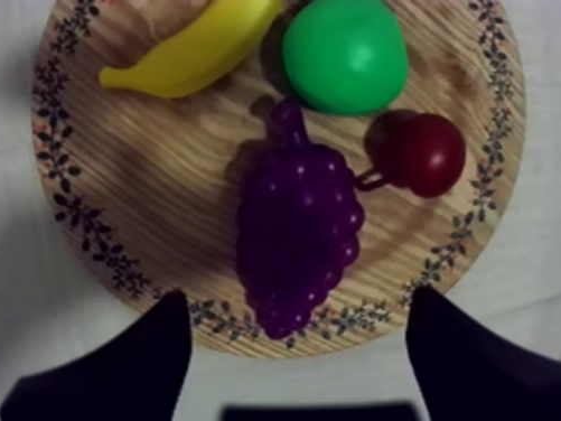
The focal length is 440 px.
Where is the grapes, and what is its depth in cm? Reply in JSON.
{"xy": [298, 230], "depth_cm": 22.1}
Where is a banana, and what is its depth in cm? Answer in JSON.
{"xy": [195, 52], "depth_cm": 21.1}
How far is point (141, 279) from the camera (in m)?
0.254
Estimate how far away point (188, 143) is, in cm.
25.1
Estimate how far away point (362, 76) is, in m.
0.203
